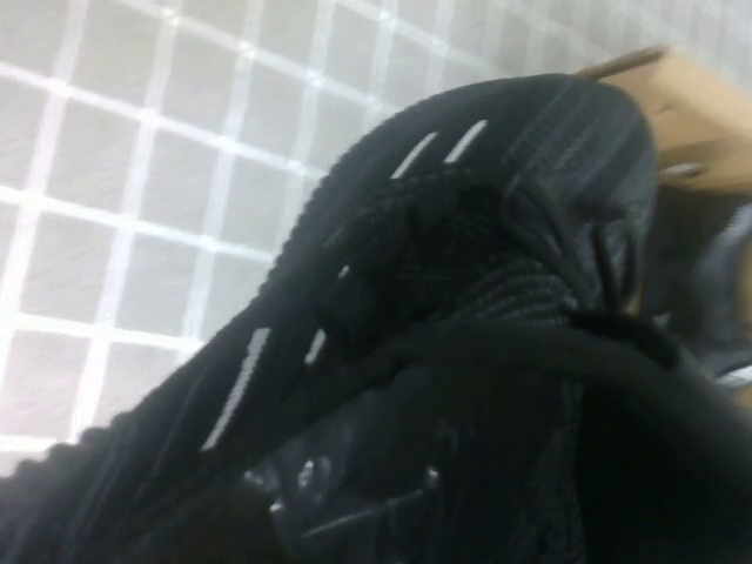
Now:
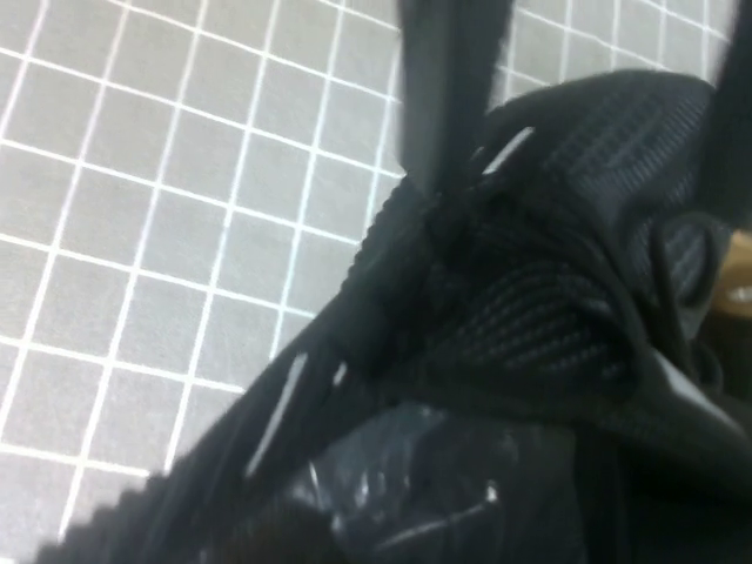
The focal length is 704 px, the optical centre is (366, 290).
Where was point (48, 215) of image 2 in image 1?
[38, 44]
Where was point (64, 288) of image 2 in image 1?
[66, 135]
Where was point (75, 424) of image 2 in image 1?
[96, 292]
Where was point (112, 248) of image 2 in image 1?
[115, 90]
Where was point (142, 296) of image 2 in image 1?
[153, 149]
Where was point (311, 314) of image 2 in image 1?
[321, 175]
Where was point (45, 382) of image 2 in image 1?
[57, 245]
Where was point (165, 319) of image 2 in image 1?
[178, 175]
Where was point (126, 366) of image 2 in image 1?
[143, 227]
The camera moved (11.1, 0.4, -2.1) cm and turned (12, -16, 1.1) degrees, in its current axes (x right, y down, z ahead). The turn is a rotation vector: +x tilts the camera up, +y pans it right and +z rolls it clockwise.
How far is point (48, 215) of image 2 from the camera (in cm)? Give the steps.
In image 1: (38, 44)
Lens distortion: small
Without the rotation = (38, 44) rotated by (-12, 16, -1.1) degrees = (262, 218)
Parallax in x = 262 - 48 = 214 px
Pixels from centre = 262 - 366 = -104 px
Depth = (focal length · move right - pixels from centre · move ahead) / parallax = (704 · 11.1 - (-104) · (-2.1)) / 214 = (7814.4 - 218.4) / 214 = 7596 / 214 = 35.5 cm
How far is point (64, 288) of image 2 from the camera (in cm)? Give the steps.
In image 1: (66, 135)
Lens distortion: small
Without the rotation = (66, 135) rotated by (-12, 16, -1.1) degrees = (282, 295)
Parallax in x = 282 - 64 = 218 px
Pixels from centre = 282 - 366 = -84 px
Depth = (focal length · move right - pixels from centre · move ahead) / parallax = (704 · 11.1 - (-84) · (-2.1)) / 218 = (7814.4 - 176.4) / 218 = 7638 / 218 = 35.0 cm
